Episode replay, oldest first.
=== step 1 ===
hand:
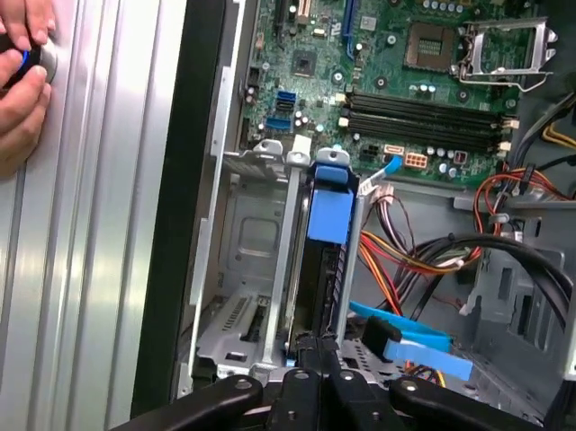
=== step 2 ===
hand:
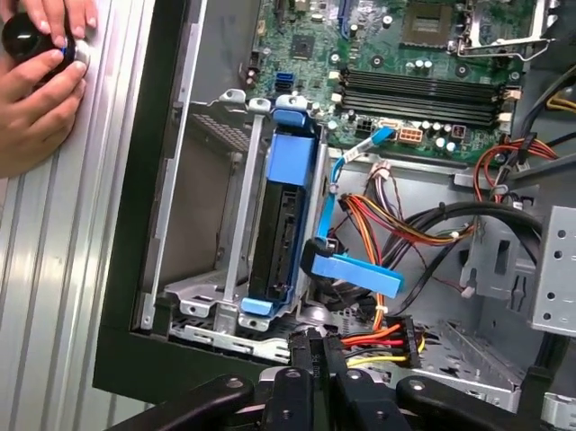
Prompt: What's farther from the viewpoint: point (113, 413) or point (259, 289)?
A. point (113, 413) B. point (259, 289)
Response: A

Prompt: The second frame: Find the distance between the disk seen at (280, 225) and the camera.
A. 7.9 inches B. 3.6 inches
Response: A

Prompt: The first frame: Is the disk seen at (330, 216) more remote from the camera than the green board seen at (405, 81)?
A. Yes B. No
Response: B

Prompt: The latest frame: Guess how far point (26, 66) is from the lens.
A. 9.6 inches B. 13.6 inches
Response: B

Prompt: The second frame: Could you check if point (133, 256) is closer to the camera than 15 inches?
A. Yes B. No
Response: A

